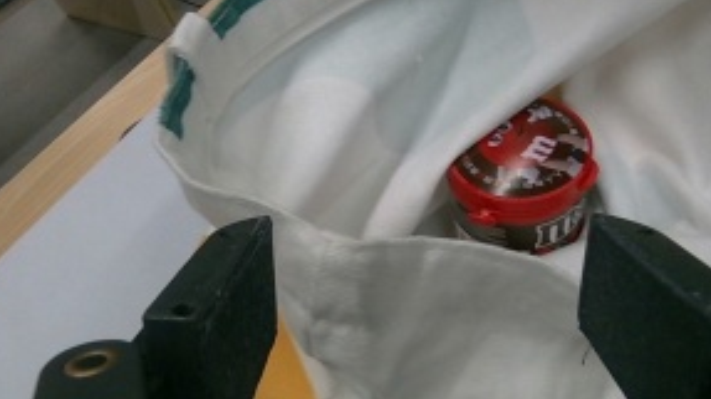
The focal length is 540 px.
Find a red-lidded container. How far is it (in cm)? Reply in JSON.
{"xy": [523, 174], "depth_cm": 22.6}
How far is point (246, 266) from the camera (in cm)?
8.4
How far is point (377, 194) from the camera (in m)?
0.27
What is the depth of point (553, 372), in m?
0.17
